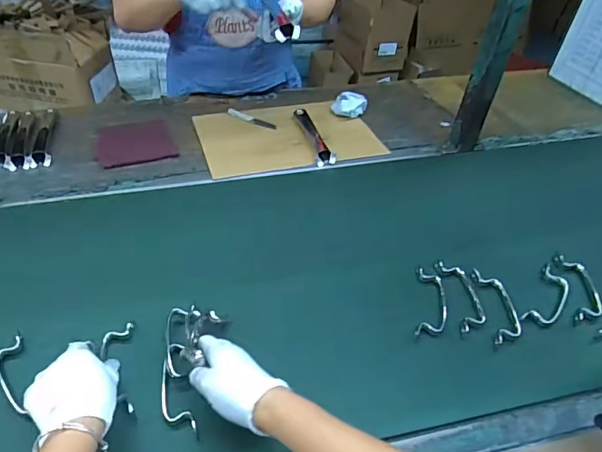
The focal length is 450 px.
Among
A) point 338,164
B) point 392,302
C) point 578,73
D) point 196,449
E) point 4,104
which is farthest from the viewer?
point 4,104

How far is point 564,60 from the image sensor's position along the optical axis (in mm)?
689

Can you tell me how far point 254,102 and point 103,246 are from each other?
0.475 metres

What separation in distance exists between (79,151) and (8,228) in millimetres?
197

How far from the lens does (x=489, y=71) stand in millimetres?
854

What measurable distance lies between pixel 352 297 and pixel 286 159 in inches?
12.03

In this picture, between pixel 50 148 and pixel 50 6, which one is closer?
pixel 50 148

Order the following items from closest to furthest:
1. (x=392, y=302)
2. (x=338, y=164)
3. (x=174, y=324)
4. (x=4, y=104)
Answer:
(x=174, y=324) < (x=392, y=302) < (x=338, y=164) < (x=4, y=104)

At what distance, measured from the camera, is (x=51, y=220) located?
2.857 ft

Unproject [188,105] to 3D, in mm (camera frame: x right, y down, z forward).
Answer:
(-261, -278, 1036)

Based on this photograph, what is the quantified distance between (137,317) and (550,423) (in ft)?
2.463

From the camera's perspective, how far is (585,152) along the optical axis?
1057 millimetres

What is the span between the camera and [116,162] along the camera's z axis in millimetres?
852

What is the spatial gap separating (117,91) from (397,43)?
1.859 metres

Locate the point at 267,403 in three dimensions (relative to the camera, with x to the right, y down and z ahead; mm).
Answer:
(-31, 161, 413)

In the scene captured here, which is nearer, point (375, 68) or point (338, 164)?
point (338, 164)

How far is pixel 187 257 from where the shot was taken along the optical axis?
38.56 inches

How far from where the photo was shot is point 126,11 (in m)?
0.886

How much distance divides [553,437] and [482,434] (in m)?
0.079

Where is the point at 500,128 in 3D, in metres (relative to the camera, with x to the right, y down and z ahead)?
(0.449, -0.221, 1.074)

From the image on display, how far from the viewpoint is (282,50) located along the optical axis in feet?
3.535

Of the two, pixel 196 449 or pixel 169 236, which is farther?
pixel 169 236

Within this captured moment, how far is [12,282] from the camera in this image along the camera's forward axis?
2.721ft
